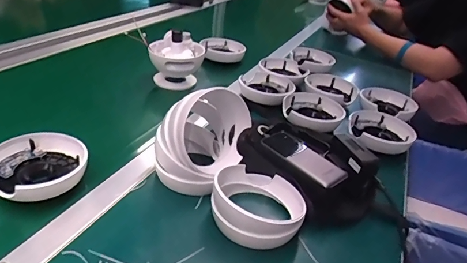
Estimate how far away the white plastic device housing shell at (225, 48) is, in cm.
96.4
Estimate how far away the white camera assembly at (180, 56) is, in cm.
80.3
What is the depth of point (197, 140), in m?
0.467
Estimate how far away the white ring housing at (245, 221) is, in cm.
47.0
